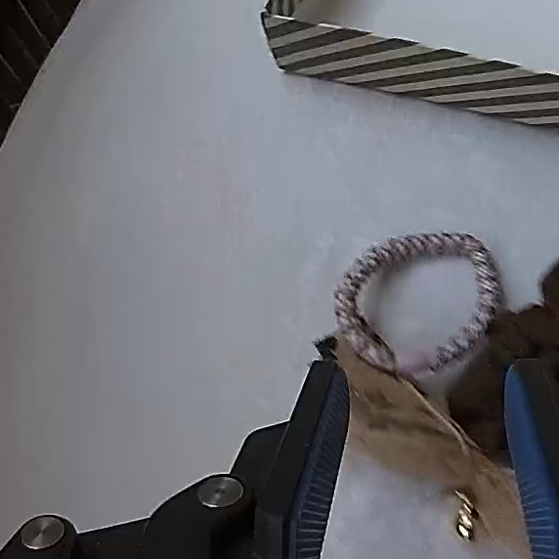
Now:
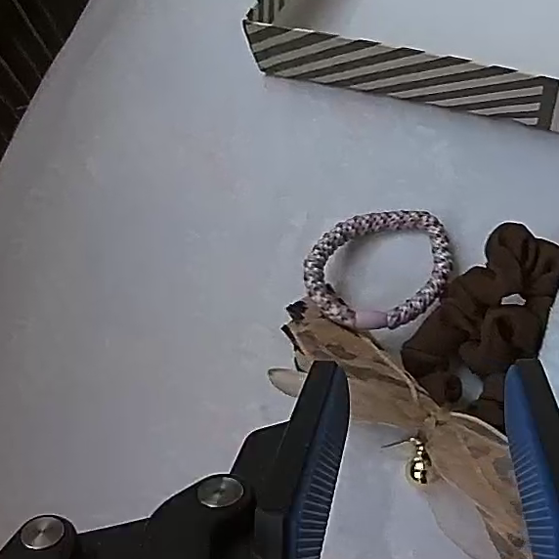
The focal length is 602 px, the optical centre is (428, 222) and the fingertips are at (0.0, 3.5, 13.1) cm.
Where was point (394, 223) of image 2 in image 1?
[434, 247]
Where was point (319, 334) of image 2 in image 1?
[357, 380]
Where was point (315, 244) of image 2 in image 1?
[345, 271]
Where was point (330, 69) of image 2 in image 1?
[358, 69]
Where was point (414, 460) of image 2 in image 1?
[460, 516]
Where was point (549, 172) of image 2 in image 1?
out of view
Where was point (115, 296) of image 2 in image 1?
[121, 322]
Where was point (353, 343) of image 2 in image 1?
[393, 390]
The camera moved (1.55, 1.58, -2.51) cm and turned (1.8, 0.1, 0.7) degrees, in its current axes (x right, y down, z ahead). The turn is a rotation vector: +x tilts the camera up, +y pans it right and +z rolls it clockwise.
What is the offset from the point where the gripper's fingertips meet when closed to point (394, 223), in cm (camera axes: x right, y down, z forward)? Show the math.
Same point in image 1: (434, 247)
Lens distortion: small
With the camera's turn undone = (434, 247) rotated by (-1.8, -0.1, -0.7) degrees = (433, 266)
Parallax in y = 266 − 223 = 43 px
Pixels from centre = 266 − 222 = 44 px
Depth = (focal length × move down − pixels from centre × move ahead) / parallax = (602 × 1.58 − 44 × (-2.51)) / 43 = (951.16 − (-110.44)) / 43 = 1061.6 / 43 = 24.7 cm
Right of the camera = (x − centre x) × depth / focal length = (394 − 428) × 24.7 / 602 = -1.4 cm
Down from the camera = (y − centre y) × depth / focal length = (223 − 222) × 24.7 / 602 = 0.0 cm
Offset = (right, down, depth) − fingertips = (-1.4, 0.0, 24.7) − (0.0, 3.5, 13.1) = (-1.4, -3.5, 11.6) cm
Would closing now pinch that exact spot? no
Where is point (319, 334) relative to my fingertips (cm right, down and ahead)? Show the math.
Same point in image 1: (357, 380)
Lens distortion: small
With the camera's turn undone = (357, 380) rotated by (-1.8, -0.1, -0.7) degrees = (357, 401)
Parallax in y = 401 − 334 = 67 px
Pixels from centre = 401 − 222 = 179 px
Depth = (focal length × move down − pixels from centre × move ahead) / parallax = (602 × 1.58 − 179 × (-2.51)) / 67 = (951.16 − (-449.29)) / 67 = 1400.45 / 67 = 20.9 cm
Right of the camera ≈ -3.9 cm
Down from the camera ≈ 4.0 cm
Offset = (right, down, depth) − fingertips = (-3.9, 4.0, 20.9) − (0.0, 3.5, 13.1) = (-3.9, 0.5, 7.8) cm
Would closing now pinch that exact spot? no
